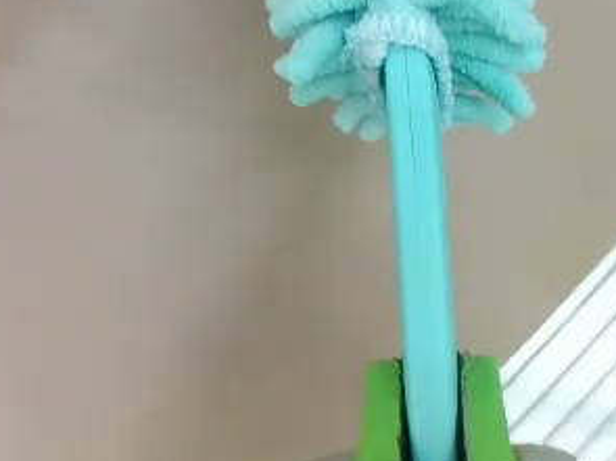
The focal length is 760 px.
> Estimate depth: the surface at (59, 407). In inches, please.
about 15.4in
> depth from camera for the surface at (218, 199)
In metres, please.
about 0.391m
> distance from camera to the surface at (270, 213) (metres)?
about 0.394m
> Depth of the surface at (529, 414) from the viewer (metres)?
about 0.559m
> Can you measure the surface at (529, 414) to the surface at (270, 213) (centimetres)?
about 29.3cm
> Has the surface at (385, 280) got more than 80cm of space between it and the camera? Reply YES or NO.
NO
